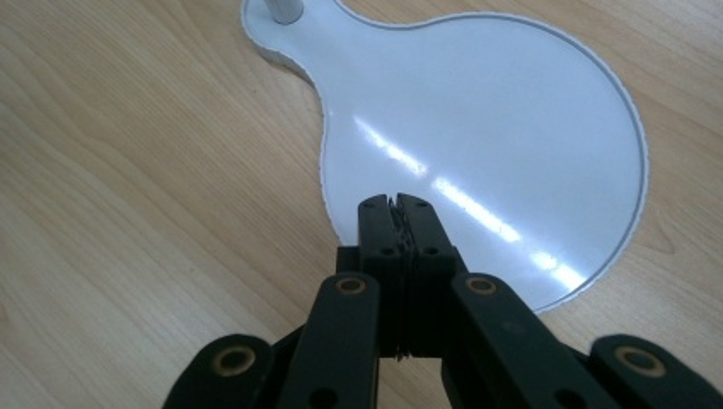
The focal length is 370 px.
- Going by depth from the camera, is the spot at pixel <128, 159> the nearer one relative to the spot at pixel <689, 316>? True or false?
- false
- What distance is the spot at pixel <439, 319> from the camera at?
- 0.083 m
- From where this photo was taken, how far away is the spot at pixel <526, 268>?
- 0.188 m
- Camera-to-spot at pixel <701, 246> range?
- 0.188 m
